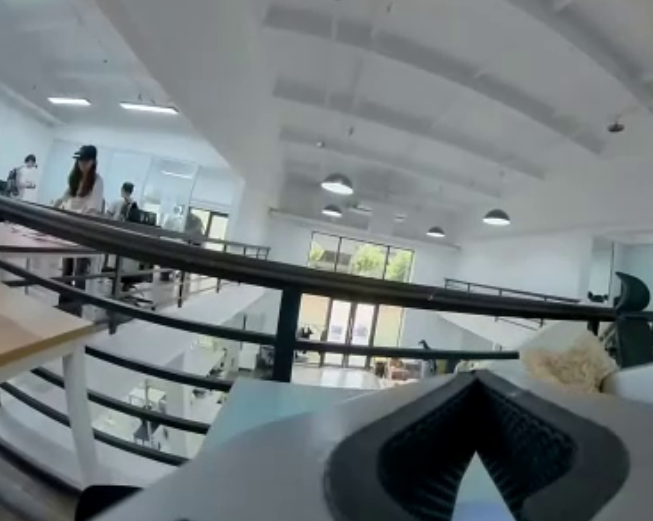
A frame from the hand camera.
The spot at <305, 79> sits 4.1 meters from the camera.
The direct distance between the spot at <602, 93> and the spot at <607, 301> works out to 4.3 meters.
From the lens, the spot at <406, 16> is about 2.3 meters away.
Of the spot at <429, 150> and the spot at <459, 260>, nearest the camera position is the spot at <429, 150>.
The spot at <602, 93> has a depth from the camera of 1.8 meters.
The distance between the camera and the spot at <173, 176> comes out to 5.4 meters.
The range from the camera to the spot at <607, 301> is 3.5 meters.
